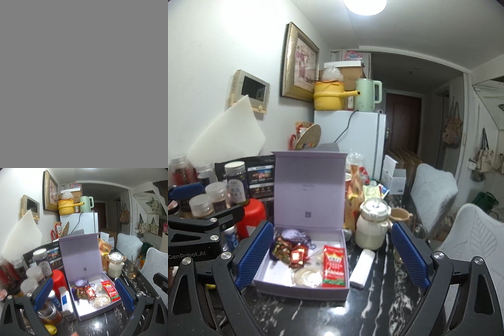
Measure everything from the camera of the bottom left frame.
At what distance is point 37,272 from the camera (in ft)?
0.697

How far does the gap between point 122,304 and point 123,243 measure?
28.35 inches

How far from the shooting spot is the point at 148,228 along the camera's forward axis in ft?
5.546

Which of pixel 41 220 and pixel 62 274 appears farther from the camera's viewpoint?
pixel 41 220

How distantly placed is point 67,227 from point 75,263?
1.399 ft

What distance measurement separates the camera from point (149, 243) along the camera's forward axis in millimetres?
1718

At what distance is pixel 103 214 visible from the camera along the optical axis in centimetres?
354.1

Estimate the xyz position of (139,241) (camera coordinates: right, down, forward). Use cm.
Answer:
(51.0, -9.8, 60.0)

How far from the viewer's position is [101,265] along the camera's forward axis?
47.0 centimetres

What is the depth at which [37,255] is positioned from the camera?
0.250 metres

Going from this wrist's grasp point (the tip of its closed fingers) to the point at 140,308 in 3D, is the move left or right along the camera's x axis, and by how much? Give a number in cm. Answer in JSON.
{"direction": "right", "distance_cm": 5.2}

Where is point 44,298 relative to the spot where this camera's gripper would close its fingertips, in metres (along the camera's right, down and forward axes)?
(-0.047, 0.015, -0.054)

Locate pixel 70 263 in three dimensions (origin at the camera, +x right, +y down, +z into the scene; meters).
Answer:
(-0.071, 0.062, 0.417)

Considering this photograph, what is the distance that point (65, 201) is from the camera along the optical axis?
2.718 ft

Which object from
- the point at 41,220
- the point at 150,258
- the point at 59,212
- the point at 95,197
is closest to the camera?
the point at 150,258

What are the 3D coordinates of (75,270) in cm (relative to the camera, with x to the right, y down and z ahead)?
(-4.6, 10.3, 42.4)

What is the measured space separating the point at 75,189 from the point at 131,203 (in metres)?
1.437

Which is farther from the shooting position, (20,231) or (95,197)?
(95,197)

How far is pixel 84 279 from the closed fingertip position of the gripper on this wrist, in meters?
0.335

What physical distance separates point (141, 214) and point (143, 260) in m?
1.259

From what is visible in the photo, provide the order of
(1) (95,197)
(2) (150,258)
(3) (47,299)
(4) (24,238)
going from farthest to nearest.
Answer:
(1) (95,197), (2) (150,258), (4) (24,238), (3) (47,299)

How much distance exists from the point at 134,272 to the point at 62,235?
0.616 meters

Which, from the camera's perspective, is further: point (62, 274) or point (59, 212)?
point (59, 212)

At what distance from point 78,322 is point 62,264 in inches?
12.13

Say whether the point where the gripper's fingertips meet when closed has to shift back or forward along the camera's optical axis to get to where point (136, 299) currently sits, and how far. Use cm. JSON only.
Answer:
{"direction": "back", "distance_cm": 7.1}

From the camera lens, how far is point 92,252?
454mm

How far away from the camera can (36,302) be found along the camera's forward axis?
2.25 inches
